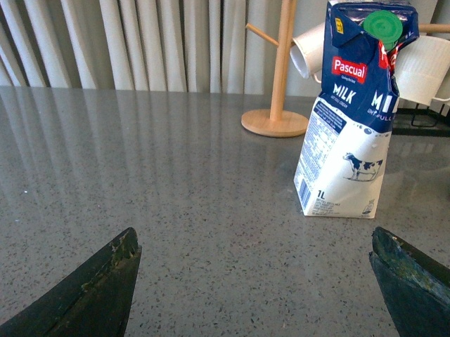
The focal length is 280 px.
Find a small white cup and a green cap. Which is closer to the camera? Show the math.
Small white cup: at (306, 53), depth ≈ 43.5 cm
Green cap: at (383, 24), depth ≈ 21.5 cm
Depths: 21.5 < 43.5
Closer: green cap
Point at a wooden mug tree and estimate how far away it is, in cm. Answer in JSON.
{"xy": [274, 122], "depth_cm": 51.0}
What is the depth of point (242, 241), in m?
0.256
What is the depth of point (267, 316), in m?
0.192
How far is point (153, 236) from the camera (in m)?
0.258
